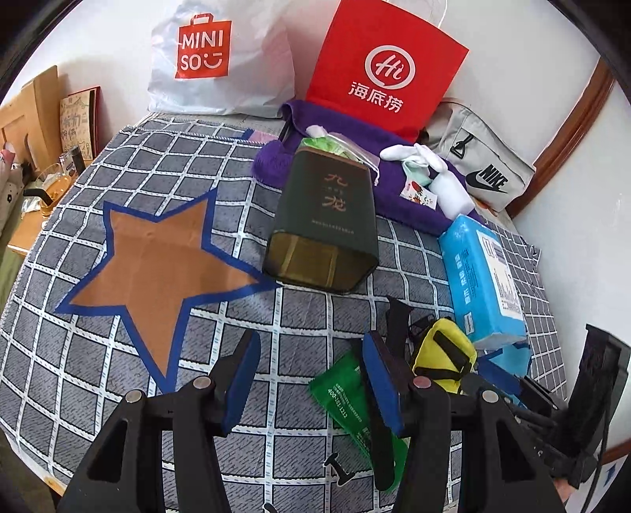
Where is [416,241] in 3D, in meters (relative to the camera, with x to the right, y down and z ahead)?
(0.132, -0.041, 0.284)

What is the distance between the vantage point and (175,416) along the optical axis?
5.6 cm

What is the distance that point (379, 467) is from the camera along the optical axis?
0.442ft

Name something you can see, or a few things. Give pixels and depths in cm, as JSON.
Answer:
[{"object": "blue tissue pack", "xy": [485, 272], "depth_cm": 21.4}, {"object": "white sponge block", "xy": [454, 193], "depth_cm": 32.0}, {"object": "orange star", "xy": [158, 264], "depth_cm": 17.2}, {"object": "purple towel", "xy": [398, 201], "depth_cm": 26.3}, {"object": "grey Nike bag", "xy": [481, 166], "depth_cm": 38.3}, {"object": "white glove", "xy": [414, 154], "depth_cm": 34.3}]

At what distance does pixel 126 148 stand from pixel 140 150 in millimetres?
27

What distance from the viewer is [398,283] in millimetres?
239

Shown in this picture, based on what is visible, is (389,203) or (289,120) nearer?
(389,203)

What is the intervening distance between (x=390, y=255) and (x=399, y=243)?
0.079 ft

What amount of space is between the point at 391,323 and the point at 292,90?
1.285 ft

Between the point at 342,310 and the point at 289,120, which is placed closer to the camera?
the point at 342,310

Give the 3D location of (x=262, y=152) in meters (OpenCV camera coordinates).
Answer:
(-0.053, -0.133, 0.236)

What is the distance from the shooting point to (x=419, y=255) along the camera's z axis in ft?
0.898

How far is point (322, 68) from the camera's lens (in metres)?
0.292

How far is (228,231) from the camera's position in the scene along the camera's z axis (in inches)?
8.22

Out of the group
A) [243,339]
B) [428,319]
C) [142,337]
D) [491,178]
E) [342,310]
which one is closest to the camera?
[243,339]

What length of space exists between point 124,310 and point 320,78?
42.3cm

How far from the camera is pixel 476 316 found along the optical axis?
0.210m

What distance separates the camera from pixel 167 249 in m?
0.181
